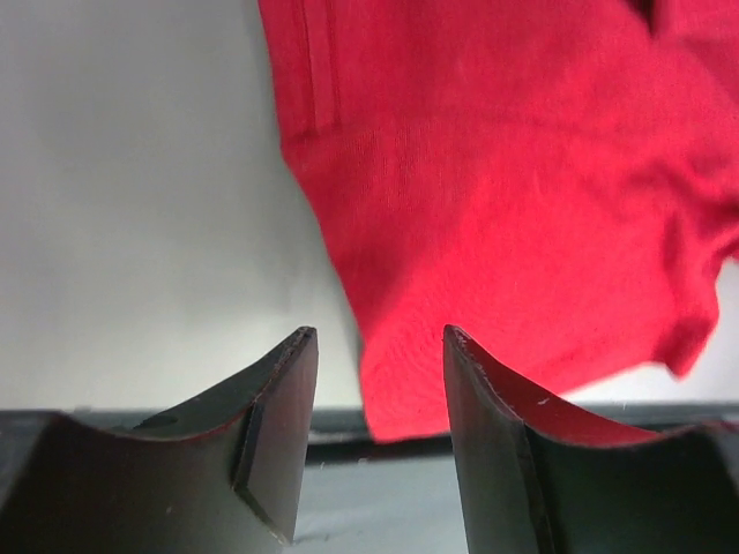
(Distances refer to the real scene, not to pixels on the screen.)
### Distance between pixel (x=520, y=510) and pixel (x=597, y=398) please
Around 23.7 cm.

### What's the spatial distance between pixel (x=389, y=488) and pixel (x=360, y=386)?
Around 9.4 cm.

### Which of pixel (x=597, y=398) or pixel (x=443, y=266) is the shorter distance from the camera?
Pixel (x=443, y=266).

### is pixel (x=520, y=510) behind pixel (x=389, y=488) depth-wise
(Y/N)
N.

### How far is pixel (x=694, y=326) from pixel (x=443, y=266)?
Around 15.2 cm.

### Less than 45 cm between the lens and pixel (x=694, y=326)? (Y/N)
Y.

